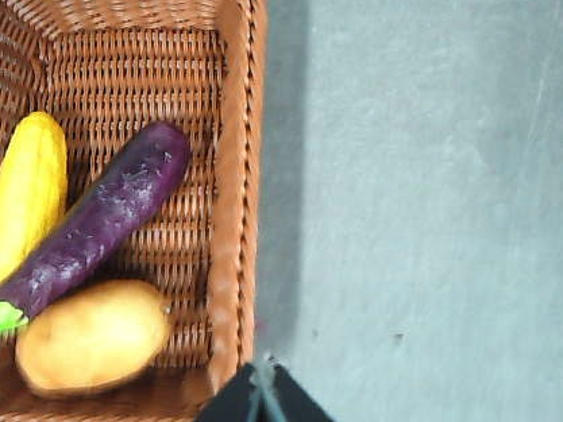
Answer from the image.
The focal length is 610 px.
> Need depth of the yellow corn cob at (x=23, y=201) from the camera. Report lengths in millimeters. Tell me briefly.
The yellow corn cob at (x=23, y=201) sits 358 mm from the camera.
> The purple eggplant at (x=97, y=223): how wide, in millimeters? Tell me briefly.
From the image, the width of the purple eggplant at (x=97, y=223) is estimated at 31 mm.
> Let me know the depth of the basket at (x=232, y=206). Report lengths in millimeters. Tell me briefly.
The basket at (x=232, y=206) appears at a camera distance of 342 mm.
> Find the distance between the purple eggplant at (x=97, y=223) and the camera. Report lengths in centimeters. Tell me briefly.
The z-distance from the camera to the purple eggplant at (x=97, y=223) is 34.4 cm.
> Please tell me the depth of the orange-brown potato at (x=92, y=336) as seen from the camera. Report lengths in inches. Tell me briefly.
In camera coordinates, the orange-brown potato at (x=92, y=336) has a depth of 12.9 in.
